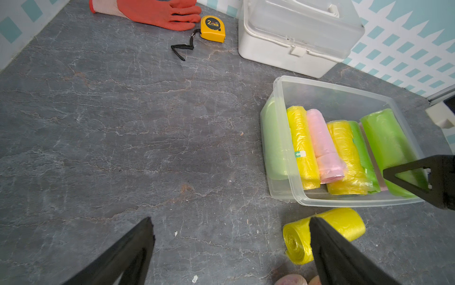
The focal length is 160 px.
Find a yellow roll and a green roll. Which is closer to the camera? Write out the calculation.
Yellow roll: pixel (307, 164), depth: about 27.3 cm
Green roll: pixel (359, 141), depth: about 31.8 cm
Comparison: 27.3 < 31.8
Closer to the camera: yellow roll
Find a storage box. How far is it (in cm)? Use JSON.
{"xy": [342, 103], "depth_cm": 34.0}
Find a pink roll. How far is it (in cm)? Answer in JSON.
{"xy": [330, 164], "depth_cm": 27.5}
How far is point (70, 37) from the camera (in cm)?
28.9
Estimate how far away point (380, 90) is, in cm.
53.3
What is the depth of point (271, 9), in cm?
30.2
